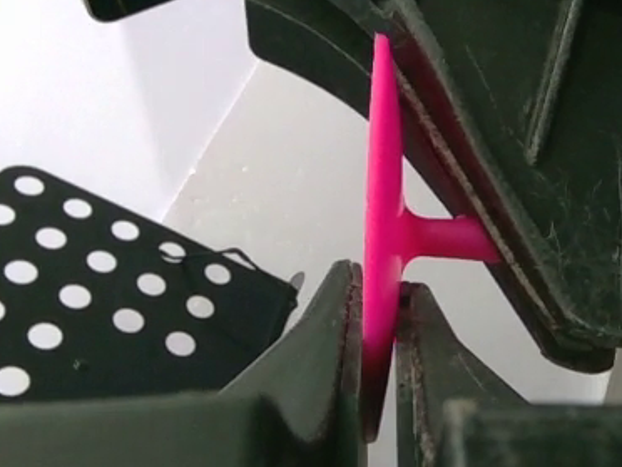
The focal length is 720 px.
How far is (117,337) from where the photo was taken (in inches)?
22.01

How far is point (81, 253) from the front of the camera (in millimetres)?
601

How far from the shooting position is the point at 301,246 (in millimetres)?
859

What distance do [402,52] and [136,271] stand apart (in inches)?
19.63

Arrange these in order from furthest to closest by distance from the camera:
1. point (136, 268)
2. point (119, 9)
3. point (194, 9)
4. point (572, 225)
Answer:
point (194, 9) > point (136, 268) > point (119, 9) > point (572, 225)

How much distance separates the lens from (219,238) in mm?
837

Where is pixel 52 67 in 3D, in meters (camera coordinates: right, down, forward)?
(-0.285, -0.186, 0.841)

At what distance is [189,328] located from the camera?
587 millimetres

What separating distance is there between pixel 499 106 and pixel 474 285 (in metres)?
0.793

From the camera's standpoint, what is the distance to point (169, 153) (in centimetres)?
84.8

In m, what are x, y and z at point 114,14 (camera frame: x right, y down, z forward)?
(-0.052, -0.059, 0.198)

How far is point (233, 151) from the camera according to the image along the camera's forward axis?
86.7 centimetres

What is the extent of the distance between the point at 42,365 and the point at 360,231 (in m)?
0.445

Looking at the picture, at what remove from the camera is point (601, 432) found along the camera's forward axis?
0.033 m

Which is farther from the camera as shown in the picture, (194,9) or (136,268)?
(194,9)

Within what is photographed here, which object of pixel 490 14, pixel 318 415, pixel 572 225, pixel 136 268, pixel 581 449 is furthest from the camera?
pixel 136 268

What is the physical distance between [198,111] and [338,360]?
80.1cm

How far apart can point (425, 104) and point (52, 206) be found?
53.6cm

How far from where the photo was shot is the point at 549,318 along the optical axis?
124 millimetres

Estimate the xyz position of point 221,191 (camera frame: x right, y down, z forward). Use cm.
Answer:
(-9.9, -4.9, 85.1)

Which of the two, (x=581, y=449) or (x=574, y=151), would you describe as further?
(x=574, y=151)

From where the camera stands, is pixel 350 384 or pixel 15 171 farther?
pixel 15 171
